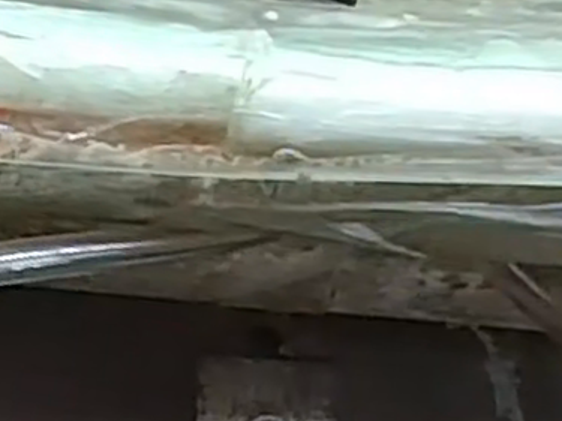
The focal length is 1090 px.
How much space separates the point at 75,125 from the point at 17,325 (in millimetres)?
98

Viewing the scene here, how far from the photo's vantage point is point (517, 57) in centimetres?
22.1

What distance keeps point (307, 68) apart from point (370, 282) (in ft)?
0.369

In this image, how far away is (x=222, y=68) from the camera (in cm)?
20.3

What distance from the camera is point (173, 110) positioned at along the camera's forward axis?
20.2 cm

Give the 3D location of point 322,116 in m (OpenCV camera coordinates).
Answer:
(0.007, -0.018, 0.207)

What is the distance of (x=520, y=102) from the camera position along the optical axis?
21.6 centimetres

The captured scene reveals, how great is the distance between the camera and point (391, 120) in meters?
0.211

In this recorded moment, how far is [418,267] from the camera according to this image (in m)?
0.313

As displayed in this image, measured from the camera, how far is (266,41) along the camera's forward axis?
208 mm

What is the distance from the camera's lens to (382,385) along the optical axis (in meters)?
0.285

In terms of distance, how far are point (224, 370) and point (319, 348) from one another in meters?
0.027

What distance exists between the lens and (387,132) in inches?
8.34

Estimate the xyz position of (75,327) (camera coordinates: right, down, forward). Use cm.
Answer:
(-5.4, 3.1, 28.4)

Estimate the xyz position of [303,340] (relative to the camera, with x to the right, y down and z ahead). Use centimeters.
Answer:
(0.5, 3.3, 28.5)
